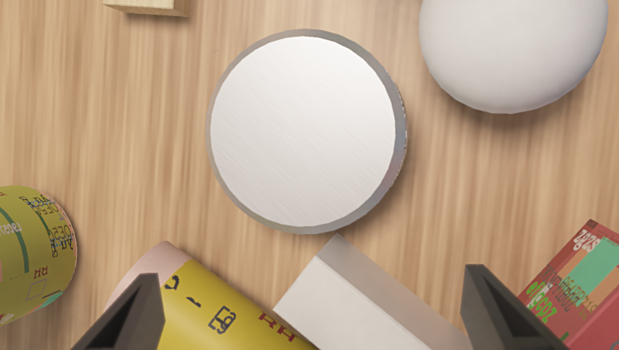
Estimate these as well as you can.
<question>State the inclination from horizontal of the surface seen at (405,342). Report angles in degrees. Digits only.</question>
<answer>0</answer>
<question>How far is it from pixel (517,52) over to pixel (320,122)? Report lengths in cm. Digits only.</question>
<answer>8.0</answer>
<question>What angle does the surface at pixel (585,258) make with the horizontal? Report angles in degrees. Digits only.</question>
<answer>90</answer>
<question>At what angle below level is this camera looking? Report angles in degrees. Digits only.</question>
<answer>77</answer>
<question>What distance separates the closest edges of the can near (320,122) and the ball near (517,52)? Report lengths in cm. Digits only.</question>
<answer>1.4</answer>
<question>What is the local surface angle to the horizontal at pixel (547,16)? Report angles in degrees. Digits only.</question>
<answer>12</answer>
